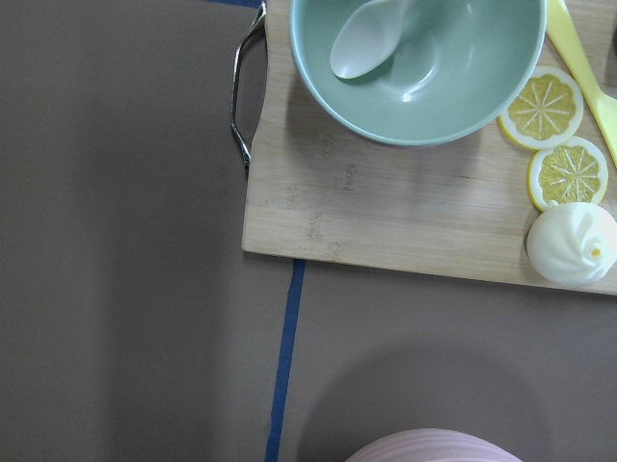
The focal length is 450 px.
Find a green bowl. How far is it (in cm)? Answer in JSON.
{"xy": [464, 60], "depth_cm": 27.9}
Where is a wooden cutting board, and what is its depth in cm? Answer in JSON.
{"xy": [337, 196], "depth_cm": 32.0}
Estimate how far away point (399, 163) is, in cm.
31.9
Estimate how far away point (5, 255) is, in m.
0.332
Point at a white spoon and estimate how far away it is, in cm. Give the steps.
Position in the image: (369, 36)
Edge pixels: (347, 20), (394, 49)
Size in the image = sqrt((394 - 347)**2 + (49 - 20)**2) = 55 px
Actual size ~ 3.4 cm
Distance = focal length * actual size / size in the image = 450 * 3.4 / 55 = 27.8 cm
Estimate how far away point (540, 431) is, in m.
0.351
